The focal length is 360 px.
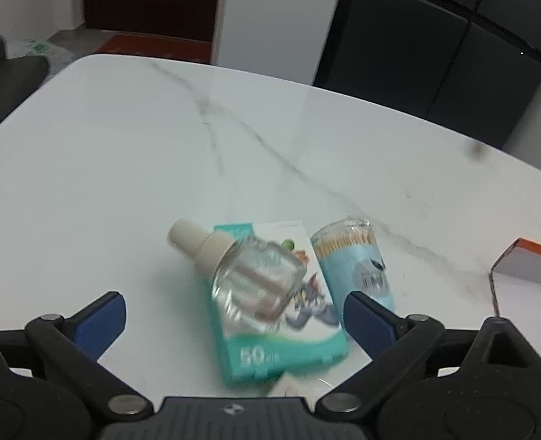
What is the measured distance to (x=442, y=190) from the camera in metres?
0.369

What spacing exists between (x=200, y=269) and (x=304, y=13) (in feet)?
3.504

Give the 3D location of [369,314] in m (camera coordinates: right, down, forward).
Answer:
(0.034, 0.032, 0.119)

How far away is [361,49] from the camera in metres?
1.098

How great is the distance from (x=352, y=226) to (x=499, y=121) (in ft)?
4.446

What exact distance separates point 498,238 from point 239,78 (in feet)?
1.166

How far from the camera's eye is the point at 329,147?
0.367m

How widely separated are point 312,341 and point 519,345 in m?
0.131

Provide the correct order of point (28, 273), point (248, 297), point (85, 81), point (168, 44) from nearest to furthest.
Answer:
1. point (248, 297)
2. point (28, 273)
3. point (85, 81)
4. point (168, 44)

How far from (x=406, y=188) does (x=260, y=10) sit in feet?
3.006

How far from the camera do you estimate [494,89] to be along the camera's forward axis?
3.640ft

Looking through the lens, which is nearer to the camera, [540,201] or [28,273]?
[28,273]

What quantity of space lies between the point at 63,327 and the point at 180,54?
2030 mm

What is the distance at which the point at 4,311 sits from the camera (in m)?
0.185

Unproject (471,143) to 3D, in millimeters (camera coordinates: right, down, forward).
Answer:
(293, -108, 462)

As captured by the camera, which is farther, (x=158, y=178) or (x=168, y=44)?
(x=168, y=44)

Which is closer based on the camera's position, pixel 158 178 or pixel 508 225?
pixel 158 178

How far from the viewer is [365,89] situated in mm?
1214

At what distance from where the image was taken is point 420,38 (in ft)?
3.377

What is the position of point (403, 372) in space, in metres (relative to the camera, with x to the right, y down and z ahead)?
(0.030, 0.034, 0.073)

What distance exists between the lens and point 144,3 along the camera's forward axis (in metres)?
1.772

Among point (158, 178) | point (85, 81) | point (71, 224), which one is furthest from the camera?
point (85, 81)

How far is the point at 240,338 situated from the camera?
7.37 inches
